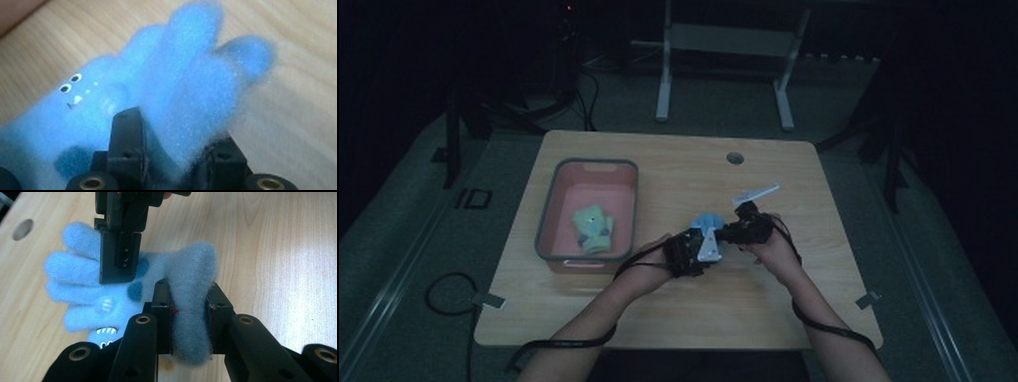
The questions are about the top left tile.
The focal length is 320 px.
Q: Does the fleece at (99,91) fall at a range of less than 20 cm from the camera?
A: Yes.
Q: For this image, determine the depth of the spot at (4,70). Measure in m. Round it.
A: Close to 0.22 m.
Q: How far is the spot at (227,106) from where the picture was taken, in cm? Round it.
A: It's about 8 cm away.
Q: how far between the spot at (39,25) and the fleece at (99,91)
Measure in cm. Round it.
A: About 15 cm apart.
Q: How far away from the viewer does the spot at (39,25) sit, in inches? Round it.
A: About 9 in from the camera.
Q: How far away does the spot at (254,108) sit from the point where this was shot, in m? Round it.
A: 0.17 m.
